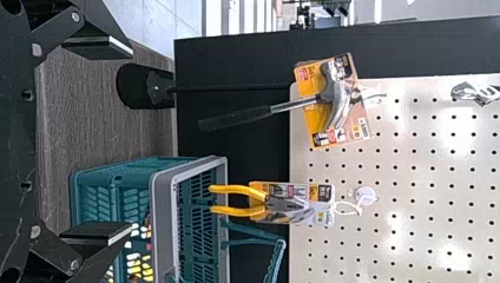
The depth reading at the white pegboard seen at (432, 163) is 17 inches.
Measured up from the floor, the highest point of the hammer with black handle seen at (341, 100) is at 14 inches.
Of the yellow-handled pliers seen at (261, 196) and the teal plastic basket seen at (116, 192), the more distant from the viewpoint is the yellow-handled pliers.
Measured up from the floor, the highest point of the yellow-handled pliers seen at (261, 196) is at 9 inches.
